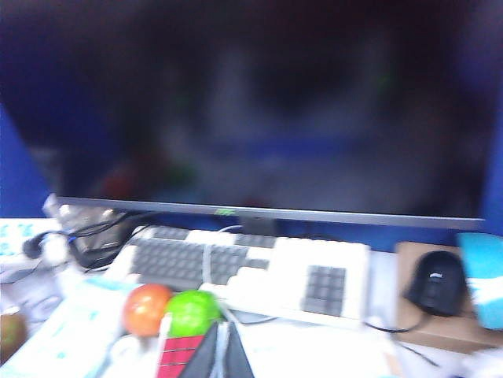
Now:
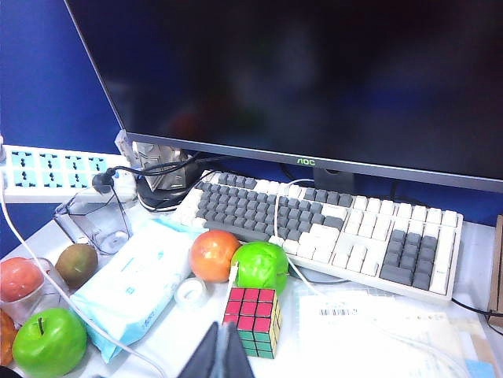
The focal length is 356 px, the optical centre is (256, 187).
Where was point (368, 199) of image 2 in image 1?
[288, 239]
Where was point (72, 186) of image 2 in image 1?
[1, 254]
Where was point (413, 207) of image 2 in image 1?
[326, 243]
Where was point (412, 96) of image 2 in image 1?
[299, 153]
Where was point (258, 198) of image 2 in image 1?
[190, 248]
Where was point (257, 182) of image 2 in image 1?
[189, 232]
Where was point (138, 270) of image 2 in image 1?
[70, 334]
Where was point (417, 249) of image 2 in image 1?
[330, 280]
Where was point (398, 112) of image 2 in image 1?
[291, 165]
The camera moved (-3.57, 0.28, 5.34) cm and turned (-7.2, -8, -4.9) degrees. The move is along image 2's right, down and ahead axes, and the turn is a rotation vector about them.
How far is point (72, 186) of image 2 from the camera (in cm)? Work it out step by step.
In image 1: (1, 254)
Lens distortion: small
Without the rotation = (1, 254) rotated by (7.2, 8, 4.9) degrees = (70, 187)
Shift in x = 70 - 72 = -2 px, too small to triangulate
Depth by eye: about 65.0 cm
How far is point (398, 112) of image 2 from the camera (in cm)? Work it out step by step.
In image 1: (291, 165)
Lens distortion: small
Without the rotation = (291, 165) rotated by (7.2, 8, 4.9) degrees = (347, 124)
Shift in x = 347 - 398 = -51 px
Pixels from centre = 347 - 256 = 91 px
Depth = (focal length * move right - pixels from centre * move ahead) / shift = (356 * (-3.57) - 91 * 5.34) / (-51) = (-1270.92 - 485.94) / (-51) = -1756.86 / (-51) = 34.4 cm
